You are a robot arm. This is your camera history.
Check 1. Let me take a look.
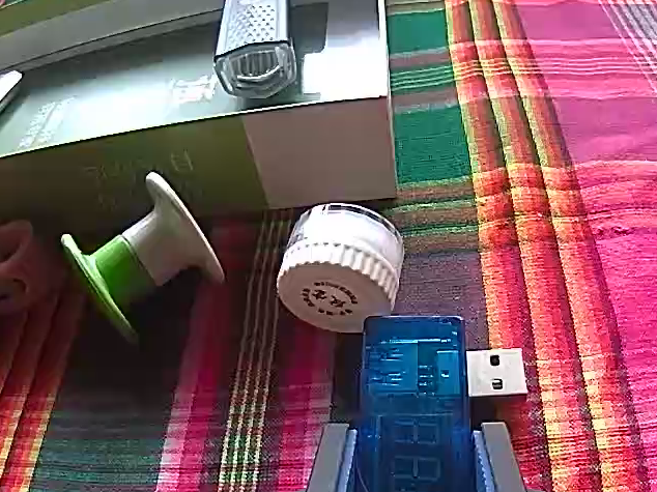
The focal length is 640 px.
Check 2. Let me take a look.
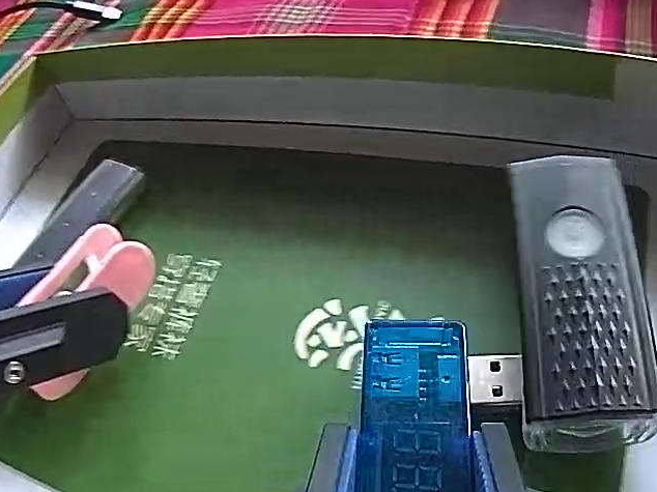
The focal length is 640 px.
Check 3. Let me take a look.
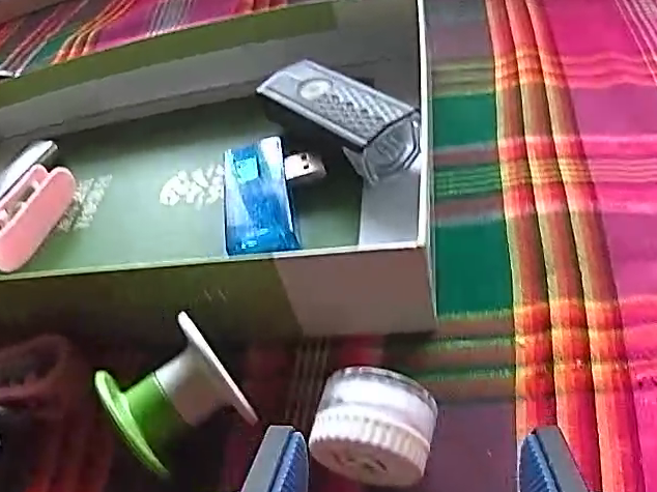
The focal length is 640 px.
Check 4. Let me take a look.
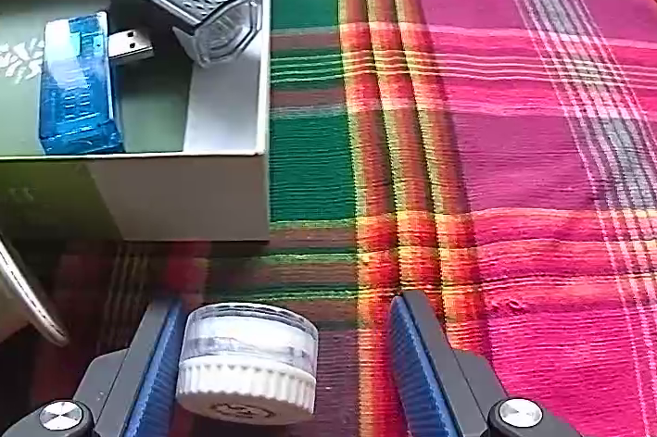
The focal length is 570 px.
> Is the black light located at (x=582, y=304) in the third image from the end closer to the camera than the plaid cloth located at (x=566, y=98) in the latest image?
yes
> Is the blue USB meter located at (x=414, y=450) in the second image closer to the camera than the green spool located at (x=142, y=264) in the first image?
yes
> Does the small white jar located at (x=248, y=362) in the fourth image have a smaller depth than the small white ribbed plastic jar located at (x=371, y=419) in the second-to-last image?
yes
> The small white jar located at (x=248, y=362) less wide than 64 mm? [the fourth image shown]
yes
